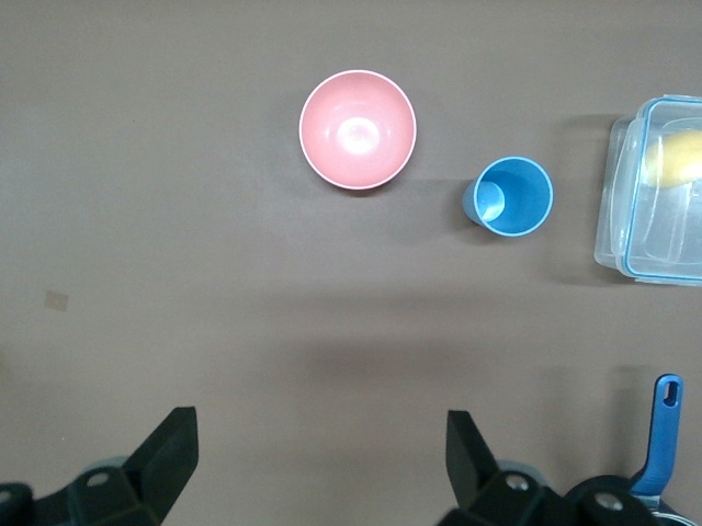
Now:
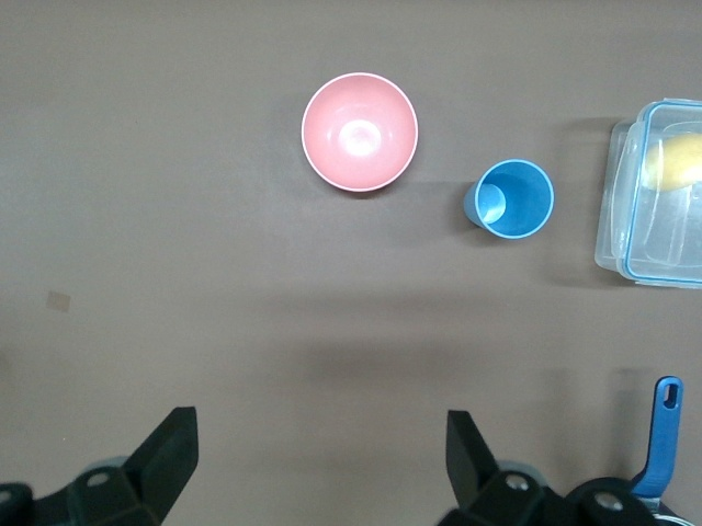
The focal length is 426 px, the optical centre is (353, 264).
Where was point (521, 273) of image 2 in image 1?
[520, 271]
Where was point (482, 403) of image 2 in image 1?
[481, 403]
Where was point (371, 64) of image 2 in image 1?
[369, 61]
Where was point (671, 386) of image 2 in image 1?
[671, 384]
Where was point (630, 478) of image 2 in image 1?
[629, 476]
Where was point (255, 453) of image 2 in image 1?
[254, 452]
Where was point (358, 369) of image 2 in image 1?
[357, 368]
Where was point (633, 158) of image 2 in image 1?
[632, 155]
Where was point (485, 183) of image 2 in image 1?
[484, 181]
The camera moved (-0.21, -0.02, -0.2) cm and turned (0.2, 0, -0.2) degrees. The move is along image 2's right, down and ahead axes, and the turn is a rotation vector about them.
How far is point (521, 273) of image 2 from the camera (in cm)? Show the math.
Same point in image 1: (520, 271)
Lens distortion: small
Corrected for the turn = (520, 271) rotated by (-0.2, 0, 0.2) degrees = (520, 273)
Disparity in x = 520 − 521 = -1 px, too small to triangulate
Estimated depth ≈ 56.0 cm
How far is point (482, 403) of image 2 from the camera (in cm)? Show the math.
Same point in image 1: (481, 403)
Lens distortion: small
Corrected for the turn = (481, 403) rotated by (-0.2, 0, 0.2) degrees = (481, 405)
Disparity in y = 405 − 403 = 2 px, too small to triangulate
Estimated depth ≈ 57.7 cm
